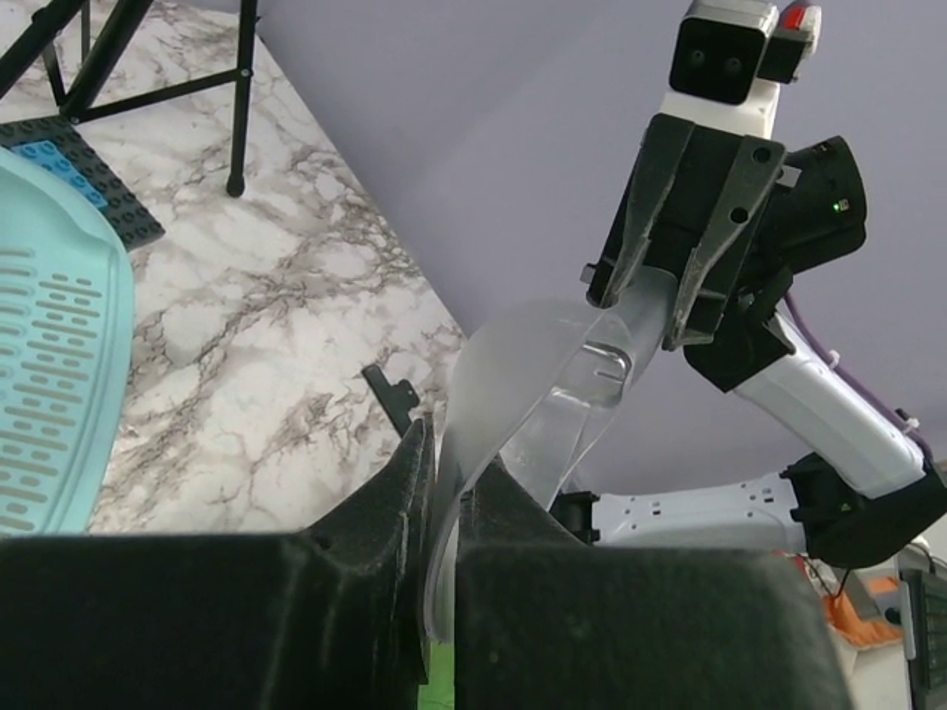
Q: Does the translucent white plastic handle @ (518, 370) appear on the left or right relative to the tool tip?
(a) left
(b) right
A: b
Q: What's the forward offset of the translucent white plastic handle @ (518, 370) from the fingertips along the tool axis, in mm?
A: 6 millimetres
